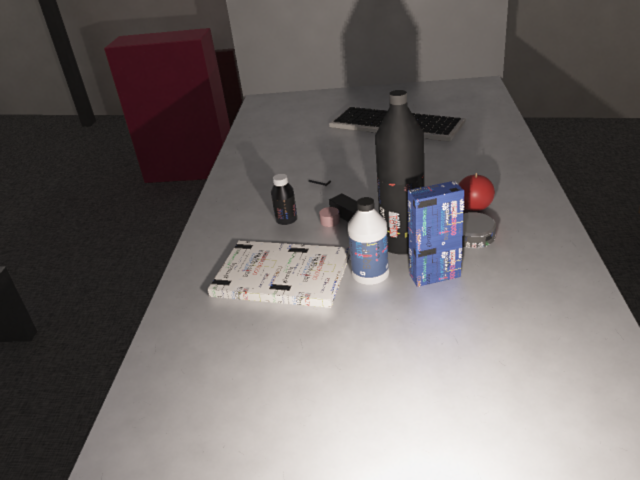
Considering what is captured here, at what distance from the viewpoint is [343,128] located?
1686 millimetres

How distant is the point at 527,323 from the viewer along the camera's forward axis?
0.96m

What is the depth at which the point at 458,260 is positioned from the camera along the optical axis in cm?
105.9

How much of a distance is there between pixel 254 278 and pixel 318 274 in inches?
4.75

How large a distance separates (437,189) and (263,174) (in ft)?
2.04

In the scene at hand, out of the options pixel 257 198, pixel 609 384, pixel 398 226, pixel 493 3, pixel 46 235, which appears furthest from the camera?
pixel 46 235

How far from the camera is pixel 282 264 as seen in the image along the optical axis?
1140 millimetres

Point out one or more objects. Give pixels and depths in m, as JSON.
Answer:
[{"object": "bottle", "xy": [283, 200], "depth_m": 1.258}, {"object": "keyboard", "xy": [374, 117], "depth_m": 1.692}]

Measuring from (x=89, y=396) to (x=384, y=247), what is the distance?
53.02 inches

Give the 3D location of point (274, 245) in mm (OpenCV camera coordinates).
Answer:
(-92, 11, 1198)

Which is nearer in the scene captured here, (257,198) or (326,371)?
(326,371)

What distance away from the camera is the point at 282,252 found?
3.852 ft

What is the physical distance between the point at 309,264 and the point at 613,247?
1.68m

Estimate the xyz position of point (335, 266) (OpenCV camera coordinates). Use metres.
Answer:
(0.029, 0.050, 1.117)

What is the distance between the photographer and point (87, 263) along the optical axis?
2.62 metres

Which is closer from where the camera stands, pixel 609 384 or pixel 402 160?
pixel 609 384

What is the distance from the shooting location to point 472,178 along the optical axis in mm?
1231

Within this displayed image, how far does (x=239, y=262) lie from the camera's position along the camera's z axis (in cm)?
116.0
